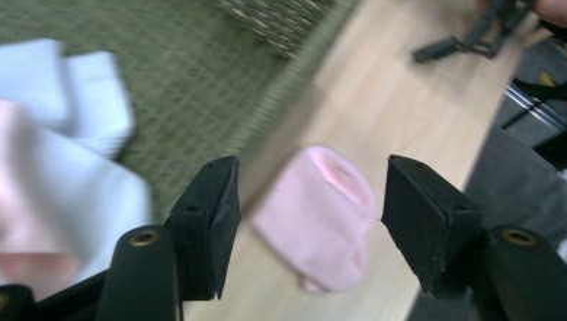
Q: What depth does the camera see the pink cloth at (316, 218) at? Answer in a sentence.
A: The picture puts the pink cloth at (316, 218) at a depth of 25.4 cm.
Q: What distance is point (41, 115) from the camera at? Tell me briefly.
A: From the lens, point (41, 115) is about 19.8 cm away.
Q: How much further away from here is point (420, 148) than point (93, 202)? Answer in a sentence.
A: From the viewpoint, point (420, 148) is farther than point (93, 202) by approximately 9.9 cm.
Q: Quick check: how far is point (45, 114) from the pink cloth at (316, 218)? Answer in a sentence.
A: The estimated distance from the pink cloth at (316, 218) to point (45, 114) is 20.1 cm.
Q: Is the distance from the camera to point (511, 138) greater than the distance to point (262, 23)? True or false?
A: true
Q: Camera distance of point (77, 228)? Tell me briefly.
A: By my estimate, point (77, 228) is 19.0 cm from the camera.
